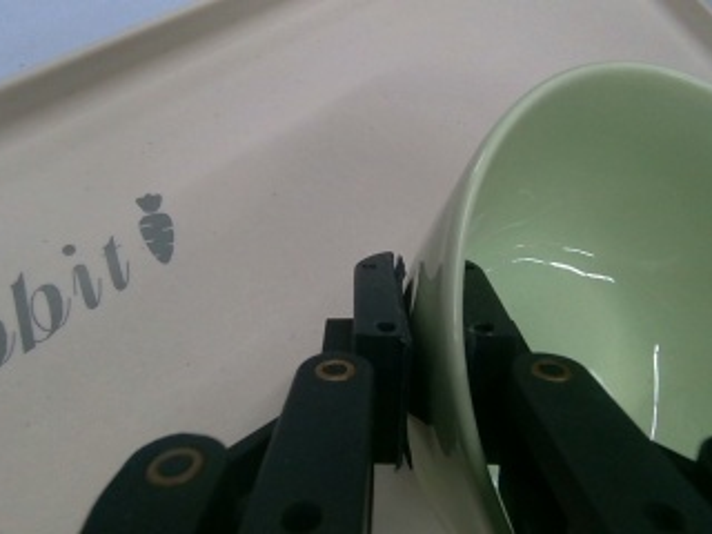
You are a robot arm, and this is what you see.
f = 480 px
I'd like the distance from the camera to the bowl seen at (661, 256). -> 129mm
For this image, determine the depth of point (228, 67). -> 151mm
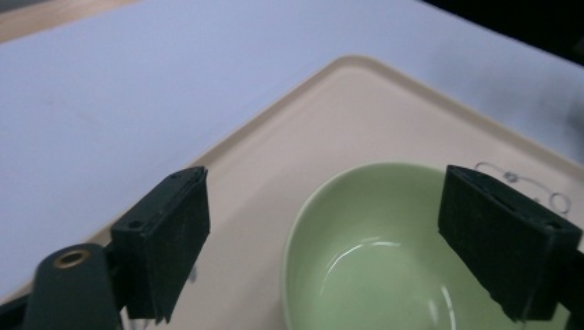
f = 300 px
I'd like the distance from the camera to the bowl seen at (372, 248). -> 186mm
For this image, determine the depth of point (95, 47). -> 274mm
